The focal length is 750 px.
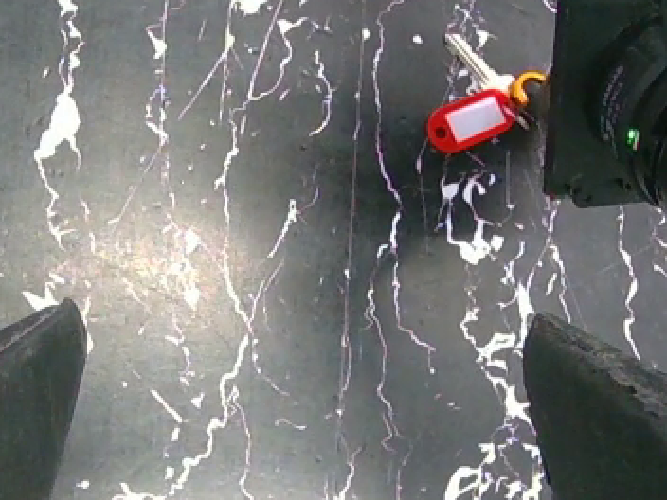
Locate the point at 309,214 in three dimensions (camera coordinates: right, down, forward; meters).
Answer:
(-0.010, -0.015, 0.323)

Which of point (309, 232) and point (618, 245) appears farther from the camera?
point (618, 245)

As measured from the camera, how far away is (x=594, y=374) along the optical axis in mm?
113

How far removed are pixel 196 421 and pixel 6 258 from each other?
9.7cm

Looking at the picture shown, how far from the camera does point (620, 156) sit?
23.6cm

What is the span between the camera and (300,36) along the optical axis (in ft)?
1.087

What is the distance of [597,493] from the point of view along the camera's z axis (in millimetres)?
112

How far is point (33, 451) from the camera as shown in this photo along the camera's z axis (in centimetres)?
12.2

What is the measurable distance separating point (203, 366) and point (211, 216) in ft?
0.201

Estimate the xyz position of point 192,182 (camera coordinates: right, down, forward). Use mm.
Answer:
(-59, -28, 306)

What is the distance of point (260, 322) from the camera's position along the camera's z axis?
31.0 cm

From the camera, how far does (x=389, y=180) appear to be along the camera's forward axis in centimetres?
33.9

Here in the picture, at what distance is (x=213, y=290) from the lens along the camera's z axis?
11.96 inches

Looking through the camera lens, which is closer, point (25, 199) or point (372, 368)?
point (25, 199)

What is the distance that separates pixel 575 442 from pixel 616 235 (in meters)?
0.286

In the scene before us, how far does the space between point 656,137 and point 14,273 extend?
0.739ft

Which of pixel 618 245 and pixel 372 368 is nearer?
pixel 372 368

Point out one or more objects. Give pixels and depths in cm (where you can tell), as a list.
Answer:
- ring (529, 82)
- red key (470, 120): 35.6 cm
